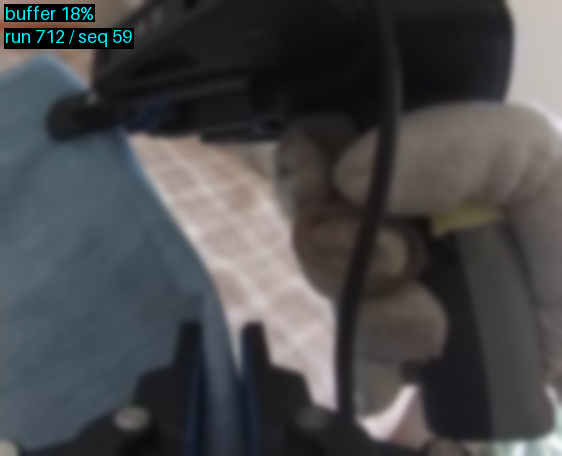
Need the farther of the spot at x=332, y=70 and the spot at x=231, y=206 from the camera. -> spot at x=231, y=206
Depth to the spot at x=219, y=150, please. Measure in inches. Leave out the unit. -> 17.7
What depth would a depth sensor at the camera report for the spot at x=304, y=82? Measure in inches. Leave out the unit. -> 4.2
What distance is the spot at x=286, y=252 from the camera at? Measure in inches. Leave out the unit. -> 14.4
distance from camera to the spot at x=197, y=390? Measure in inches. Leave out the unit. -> 3.5
